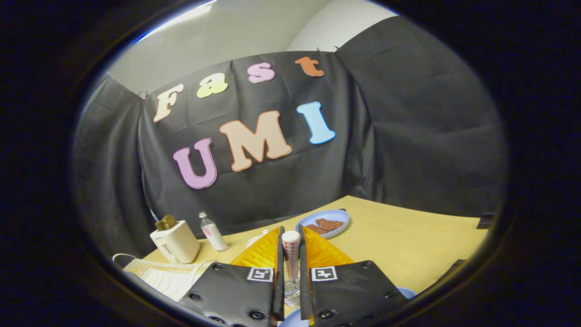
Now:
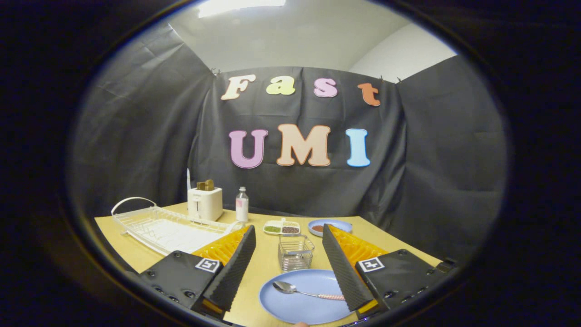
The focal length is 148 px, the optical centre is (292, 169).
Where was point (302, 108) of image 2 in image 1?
[241, 101]
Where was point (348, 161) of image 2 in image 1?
[311, 140]
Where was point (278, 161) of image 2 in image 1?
[234, 168]
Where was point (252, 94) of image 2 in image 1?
[183, 104]
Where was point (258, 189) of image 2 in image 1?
[226, 204]
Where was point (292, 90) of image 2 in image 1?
[225, 85]
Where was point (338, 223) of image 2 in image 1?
[328, 213]
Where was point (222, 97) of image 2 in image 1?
[154, 119]
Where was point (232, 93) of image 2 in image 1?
[163, 111]
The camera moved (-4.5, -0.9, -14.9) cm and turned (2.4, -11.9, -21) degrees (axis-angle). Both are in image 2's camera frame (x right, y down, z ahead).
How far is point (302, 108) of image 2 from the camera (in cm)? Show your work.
Same point in image 1: (241, 101)
Lens distortion: too large to triangulate
Depth ≈ 105.2 cm
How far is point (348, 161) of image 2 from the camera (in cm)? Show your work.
Same point in image 1: (311, 140)
Lens distortion: small
Corrected for the turn = (311, 140) rotated by (-2.4, 11.9, 21) degrees = (351, 160)
Disparity in x = 351 - 348 = 3 px, too small to triangulate
Depth ≈ 102.1 cm
